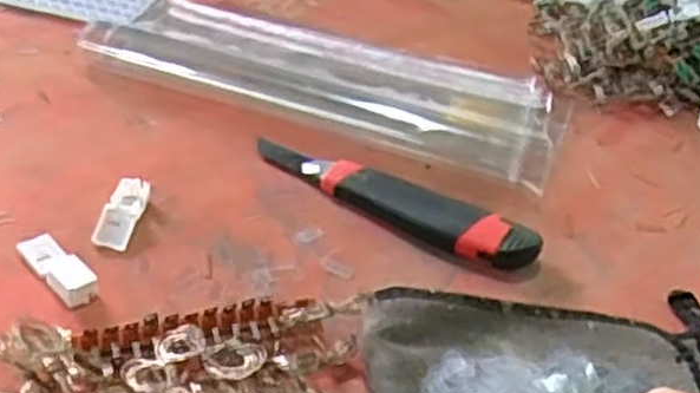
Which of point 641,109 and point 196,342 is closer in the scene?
point 196,342

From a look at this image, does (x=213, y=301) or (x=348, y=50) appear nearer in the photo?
(x=213, y=301)

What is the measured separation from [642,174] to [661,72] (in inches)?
5.12

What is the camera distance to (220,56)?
686 mm

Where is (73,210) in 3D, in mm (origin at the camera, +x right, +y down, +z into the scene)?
(-162, 8, 507)

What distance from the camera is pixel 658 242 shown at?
1.863 feet

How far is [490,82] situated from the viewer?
0.70 metres

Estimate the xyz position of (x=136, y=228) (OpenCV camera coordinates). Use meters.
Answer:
(-0.124, 0.019, 0.502)

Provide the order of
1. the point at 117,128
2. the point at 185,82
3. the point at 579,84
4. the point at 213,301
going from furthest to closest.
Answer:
the point at 579,84 → the point at 185,82 → the point at 117,128 → the point at 213,301

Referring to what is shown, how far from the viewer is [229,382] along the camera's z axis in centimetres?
40.9

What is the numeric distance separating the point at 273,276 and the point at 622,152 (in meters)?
0.30

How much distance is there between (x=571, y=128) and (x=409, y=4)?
0.772ft

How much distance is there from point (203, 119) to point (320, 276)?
0.17 metres

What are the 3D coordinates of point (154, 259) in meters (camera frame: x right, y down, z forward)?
(-0.111, 0.035, 0.488)

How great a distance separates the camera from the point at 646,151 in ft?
2.18

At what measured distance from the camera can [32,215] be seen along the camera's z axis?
498 millimetres

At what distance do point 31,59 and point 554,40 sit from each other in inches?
17.39

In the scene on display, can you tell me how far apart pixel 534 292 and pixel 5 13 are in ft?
1.55

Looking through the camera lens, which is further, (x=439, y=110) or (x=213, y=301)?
(x=439, y=110)

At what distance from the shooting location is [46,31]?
0.68 meters

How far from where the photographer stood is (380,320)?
1.485ft

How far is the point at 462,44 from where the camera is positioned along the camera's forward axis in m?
0.77

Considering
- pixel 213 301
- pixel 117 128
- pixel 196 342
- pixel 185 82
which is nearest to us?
pixel 196 342
